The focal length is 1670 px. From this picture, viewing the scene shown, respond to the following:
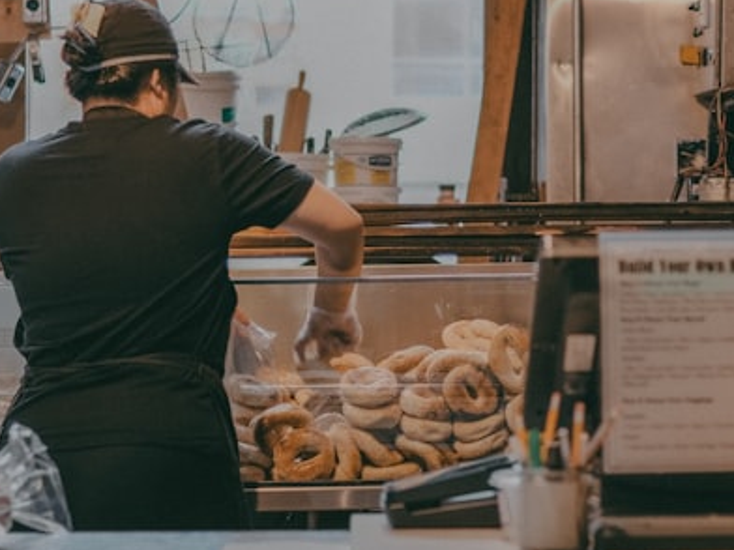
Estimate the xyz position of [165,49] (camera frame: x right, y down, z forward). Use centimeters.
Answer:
(-37, -41, 311)

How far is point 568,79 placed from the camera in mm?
6341

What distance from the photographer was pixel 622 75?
6318 millimetres

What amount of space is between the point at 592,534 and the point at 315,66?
16.8ft

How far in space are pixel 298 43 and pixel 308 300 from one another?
134 inches

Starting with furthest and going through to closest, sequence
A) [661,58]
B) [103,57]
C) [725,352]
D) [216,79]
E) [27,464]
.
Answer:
[661,58] > [216,79] > [103,57] > [27,464] > [725,352]

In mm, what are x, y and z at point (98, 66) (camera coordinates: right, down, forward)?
(-480, -375, 3062)

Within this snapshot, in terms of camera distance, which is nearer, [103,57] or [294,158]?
[103,57]

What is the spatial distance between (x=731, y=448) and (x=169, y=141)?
1392mm

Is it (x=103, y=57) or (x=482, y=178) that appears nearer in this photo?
(x=103, y=57)

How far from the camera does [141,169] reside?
9.82 feet

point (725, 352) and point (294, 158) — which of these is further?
point (294, 158)

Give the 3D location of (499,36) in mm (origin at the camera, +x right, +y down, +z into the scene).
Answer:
(496, -895, 6254)

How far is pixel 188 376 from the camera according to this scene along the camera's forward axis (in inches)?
118

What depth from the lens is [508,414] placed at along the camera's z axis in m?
3.39

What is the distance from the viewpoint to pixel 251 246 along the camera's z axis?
3871mm

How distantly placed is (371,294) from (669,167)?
303 centimetres

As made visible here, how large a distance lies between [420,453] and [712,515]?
1532 millimetres

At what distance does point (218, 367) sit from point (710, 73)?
3540 mm

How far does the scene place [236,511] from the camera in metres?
3.06

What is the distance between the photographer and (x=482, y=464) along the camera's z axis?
2.20m

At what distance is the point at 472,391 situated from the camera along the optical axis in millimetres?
3502

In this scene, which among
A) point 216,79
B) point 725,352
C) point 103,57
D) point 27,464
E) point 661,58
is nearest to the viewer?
point 725,352
